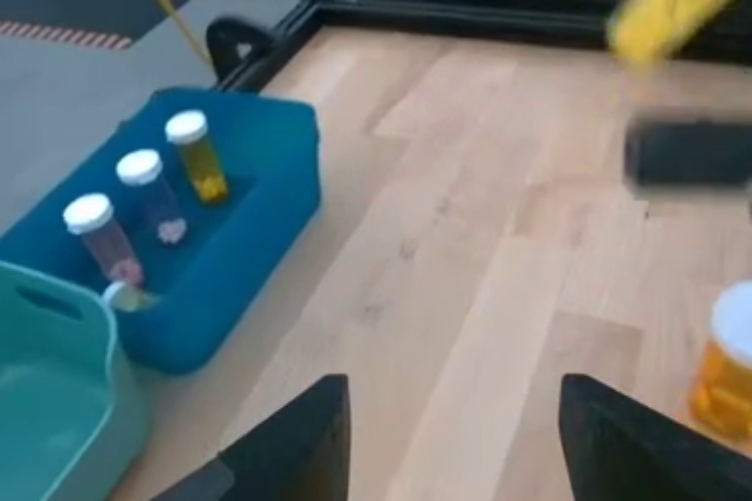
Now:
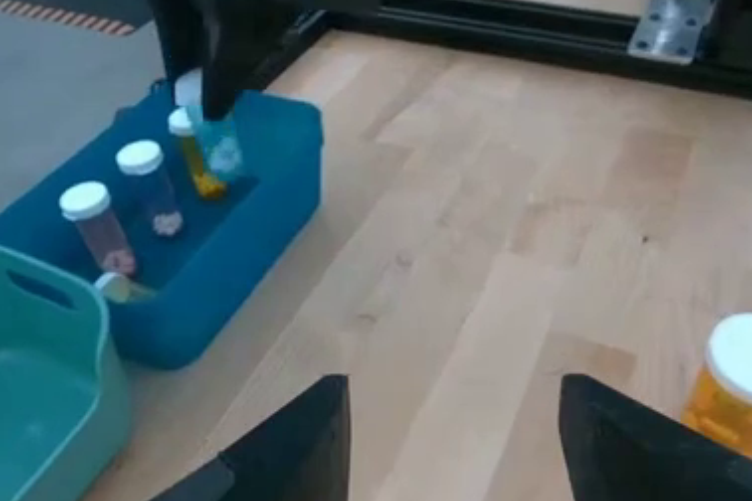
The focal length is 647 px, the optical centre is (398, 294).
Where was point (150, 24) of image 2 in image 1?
[147, 36]
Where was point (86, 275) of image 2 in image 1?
[94, 286]
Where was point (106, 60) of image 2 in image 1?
[106, 75]
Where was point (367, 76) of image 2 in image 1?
[359, 71]
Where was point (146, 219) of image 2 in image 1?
[150, 227]
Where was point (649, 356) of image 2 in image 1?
[657, 330]
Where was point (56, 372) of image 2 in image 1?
[72, 383]
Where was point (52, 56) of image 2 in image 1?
[54, 75]
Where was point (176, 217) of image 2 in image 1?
[179, 224]
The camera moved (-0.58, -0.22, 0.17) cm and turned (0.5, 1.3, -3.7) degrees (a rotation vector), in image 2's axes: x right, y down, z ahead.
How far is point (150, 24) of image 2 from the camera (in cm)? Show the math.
Same point in image 1: (147, 36)
Lens distortion: small
With the camera's turn undone = (147, 36) rotated by (-0.5, -1.3, 3.7) degrees = (148, 24)
Parallax in x = 148 - 150 = -2 px, too small to triangulate
Depth ≈ 252.8 cm
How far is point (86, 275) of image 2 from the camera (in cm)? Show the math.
Same point in image 1: (94, 286)
Lens distortion: small
With the camera's turn undone = (94, 286) rotated by (-0.5, -1.3, 3.7) degrees = (77, 271)
Parallax in x = 77 - 86 = -9 px, too small to triangulate
Depth ≈ 41.0 cm
